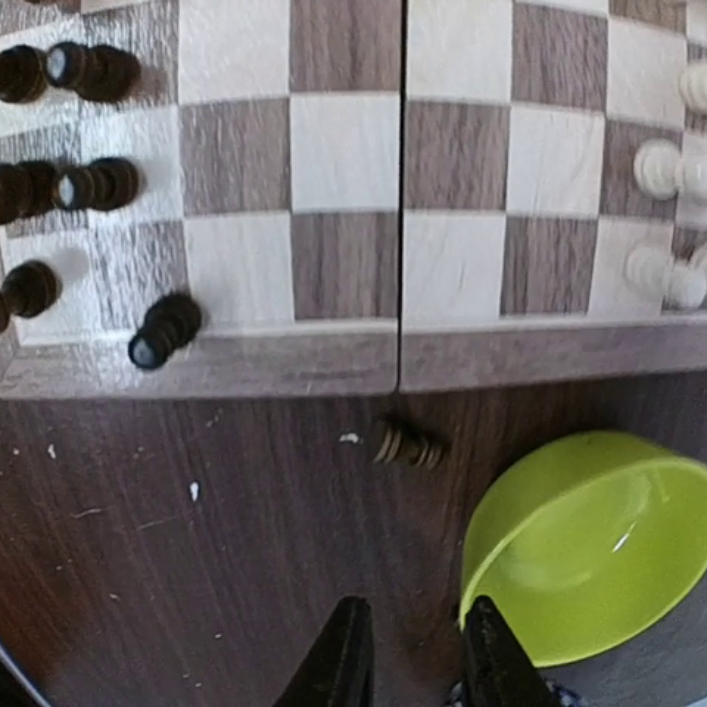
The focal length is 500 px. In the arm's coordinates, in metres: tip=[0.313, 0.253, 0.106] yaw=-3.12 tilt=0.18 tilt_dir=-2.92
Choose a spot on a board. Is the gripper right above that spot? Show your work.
Board: pixel (257, 124)
Where the gripper would land: (369, 406)
Error right in the picture ~ -0.027 m
Error up in the picture ~ 0.097 m
Picture right, in the arm's axes = (cos(yaw), sin(yaw)) = (cos(-3.12), sin(-3.12)) = (-1.000, -0.022)
Picture up, in the arm's axes = (-sin(yaw), cos(yaw)) = (0.022, -1.000)
Move = error right * picture right + error up * picture up = -0.027 * (-1.000, -0.022) + 0.097 * (0.022, -1.000) = (0.029, -0.096) m
Goal = tip + move = (0.313, 0.253) + (0.029, -0.096) = (0.342, 0.157) m
Length of the move = sqrt(0.029**2 + (-0.096)**2) = 0.100 m
Lined up (within 0.02 m)? 0.100 >= 0.02, so no
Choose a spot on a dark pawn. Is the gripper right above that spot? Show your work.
Dark pawn: pixel (174, 320)
Where the gripper would land: (369, 406)
Error right in the picture ~ -0.052 m
Error up in the picture ~ 0.050 m
Picture right, in the arm's axes = (cos(yaw), sin(yaw)) = (cos(-3.12), sin(-3.12)) = (-1.000, -0.022)
Picture up, in the arm's axes = (-sin(yaw), cos(yaw)) = (0.022, -1.000)
Move = error right * picture right + error up * picture up = -0.052 * (-1.000, -0.022) + 0.050 * (0.022, -1.000) = (0.053, -0.049) m
Goal = tip + move = (0.313, 0.253) + (0.053, -0.049) = (0.366, 0.204) m
Length of the move = sqrt(0.053**2 + (-0.049)**2) = 0.072 m
Lined up (within 0.02 m)? 0.072 >= 0.02, so no
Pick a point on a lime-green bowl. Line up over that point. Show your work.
Lime-green bowl: pixel (600, 529)
Where the gripper would land: (369, 406)
Error right in the picture ~ 0.097 m
Error up in the picture ~ -0.068 m
Picture right, in the arm's axes = (cos(yaw), sin(yaw)) = (cos(-3.12), sin(-3.12)) = (-1.000, -0.022)
Picture up, in the arm's axes = (-sin(yaw), cos(yaw)) = (0.022, -1.000)
Move = error right * picture right + error up * picture up = 0.097 * (-1.000, -0.022) + (-0.068) * (0.022, -1.000) = (-0.098, 0.066) m
Goal = tip + move = (0.313, 0.253) + (-0.098, 0.066) = (0.215, 0.319) m
Length of the move = sqrt((-0.098)**2 + 0.066**2) = 0.118 m
Lined up already (within 0.02 m)? 0.118 >= 0.02, so no
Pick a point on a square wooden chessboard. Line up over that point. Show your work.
Square wooden chessboard: pixel (388, 209)
Where the gripper would land: (369, 406)
Error right in the picture ~ 0.006 m
Error up in the picture ~ 0.072 m
Picture right, in the arm's axes = (cos(yaw), sin(yaw)) = (cos(-3.12), sin(-3.12)) = (-1.000, -0.022)
Picture up, in the arm's axes = (-sin(yaw), cos(yaw)) = (0.022, -1.000)
Move = error right * picture right + error up * picture up = 0.006 * (-1.000, -0.022) + 0.072 * (0.022, -1.000) = (-0.004, -0.072) m
Goal = tip + move = (0.313, 0.253) + (-0.004, -0.072) = (0.309, 0.181) m
Length of the move = sqrt((-0.004)**2 + (-0.072)**2) = 0.072 m
Lined up already (within 0.02 m)? 0.072 >= 0.02, so no
